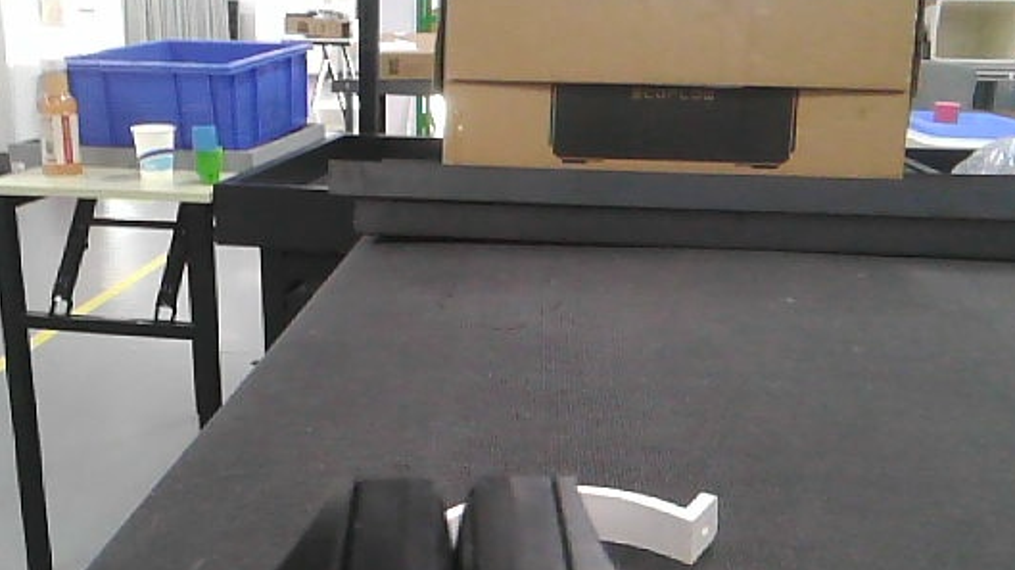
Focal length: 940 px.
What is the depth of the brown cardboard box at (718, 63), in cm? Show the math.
Actual span ≈ 48.7 cm
Edges: (444, 62), (912, 65)
Span in pixels = √((912 - 444)² + (65 - 62)²) = 468 px
Distance from the camera = focal length · actual span / span in pixels = 940 · 48.7 / 468 = 97.8 cm
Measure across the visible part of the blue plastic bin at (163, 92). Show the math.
Actual span ≈ 47.3 cm
Edges: (71, 91), (305, 96)
Span in pixels = √((305 - 71)² + (96 - 91)²) = 234 px
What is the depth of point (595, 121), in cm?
102.2
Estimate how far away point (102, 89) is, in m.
1.72
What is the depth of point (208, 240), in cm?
165.6
